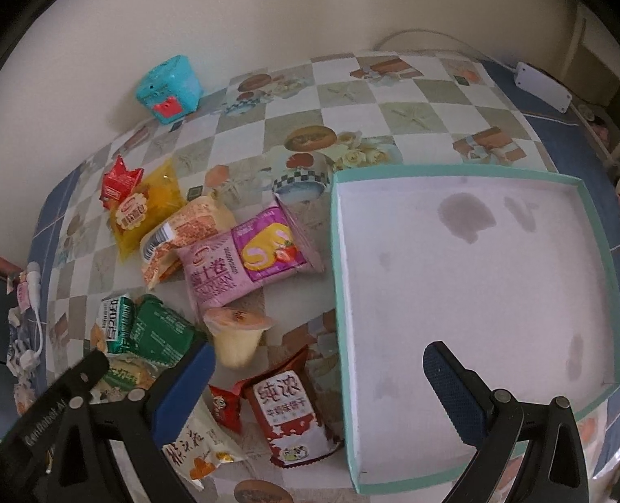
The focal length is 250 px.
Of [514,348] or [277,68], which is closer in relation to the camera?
[514,348]

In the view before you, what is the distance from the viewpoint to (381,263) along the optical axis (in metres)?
0.182

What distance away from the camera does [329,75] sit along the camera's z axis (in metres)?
0.287

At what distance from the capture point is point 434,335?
6.15 inches

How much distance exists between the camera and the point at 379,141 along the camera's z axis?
8.97 inches

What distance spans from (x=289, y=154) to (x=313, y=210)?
74 millimetres

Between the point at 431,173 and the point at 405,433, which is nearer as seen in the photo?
the point at 405,433

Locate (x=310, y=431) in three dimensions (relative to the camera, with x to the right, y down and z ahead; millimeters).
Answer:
(0, 112, 128)

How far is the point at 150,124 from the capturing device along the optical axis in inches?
13.36

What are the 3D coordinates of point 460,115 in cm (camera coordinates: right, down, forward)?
(17.6, -16.6, 22.7)

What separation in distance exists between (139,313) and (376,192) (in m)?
0.232

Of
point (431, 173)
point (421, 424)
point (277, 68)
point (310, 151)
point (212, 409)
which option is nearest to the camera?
point (421, 424)

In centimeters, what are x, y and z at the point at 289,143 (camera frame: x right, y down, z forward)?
(-2.2, -11.4, 24.6)

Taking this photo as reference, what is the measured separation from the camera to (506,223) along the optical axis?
174 millimetres

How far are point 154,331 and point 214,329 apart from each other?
76mm

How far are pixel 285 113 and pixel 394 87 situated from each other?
0.144 metres

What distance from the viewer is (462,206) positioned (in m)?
0.187

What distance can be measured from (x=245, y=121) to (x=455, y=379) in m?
0.323

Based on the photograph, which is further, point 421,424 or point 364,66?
point 364,66

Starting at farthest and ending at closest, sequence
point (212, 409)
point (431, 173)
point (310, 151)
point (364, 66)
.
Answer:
1. point (364, 66)
2. point (310, 151)
3. point (431, 173)
4. point (212, 409)

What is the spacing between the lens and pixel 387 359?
0.157 metres

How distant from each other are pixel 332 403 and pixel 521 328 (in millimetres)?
163

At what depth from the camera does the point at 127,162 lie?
314 millimetres
